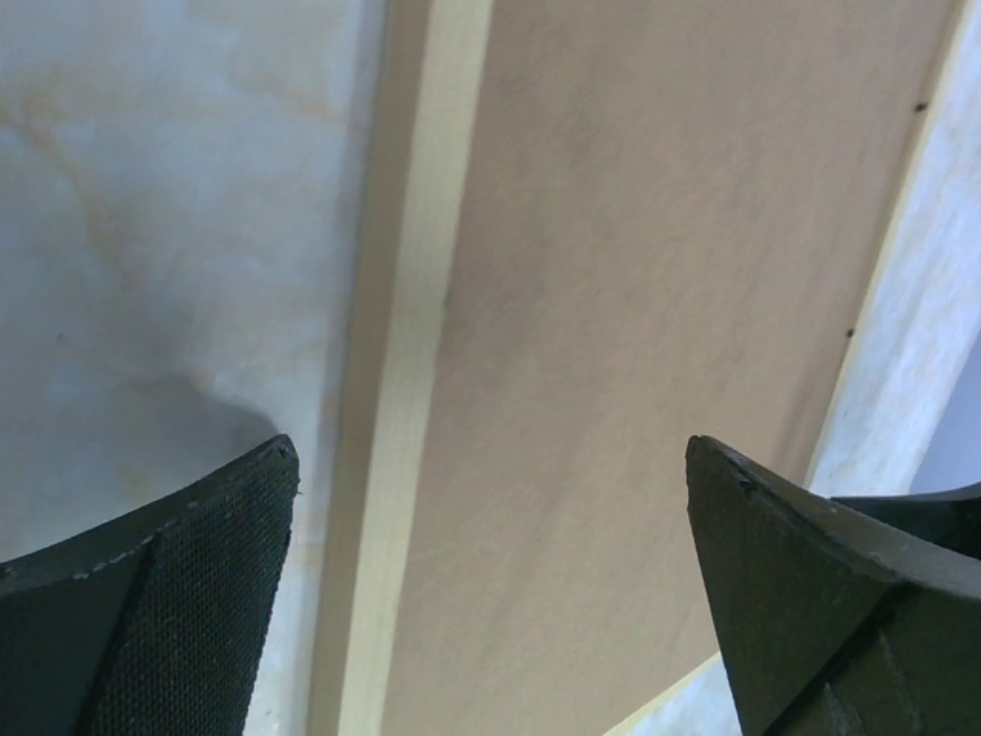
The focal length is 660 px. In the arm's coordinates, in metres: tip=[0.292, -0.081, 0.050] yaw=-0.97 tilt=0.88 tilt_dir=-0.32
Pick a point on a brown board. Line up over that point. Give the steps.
Brown board: at (695, 123)
Where the gripper would land: (415, 415)
Offset right in the picture: about 0.117 m
Offset up in the picture: about 0.068 m
Picture right, in the arm's axes = (cos(yaw), sin(yaw)) = (cos(-0.97), sin(-0.97)) = (0.565, -0.825)
Picture up, in the arm's axes = (-sin(yaw), cos(yaw)) = (0.825, 0.565)
Move = offset right * picture right + offset up * picture up = 0.117 * (0.565, -0.825) + 0.068 * (0.825, 0.565) = (0.122, -0.058) m
Target = tip + move = (0.292, -0.081) + (0.122, -0.058) = (0.414, -0.139) m
Length of the move = sqrt(0.122^2 + (-0.058)^2) = 0.135 m
Lined up already (within 0.02 m)? 0.135 >= 0.02, so no
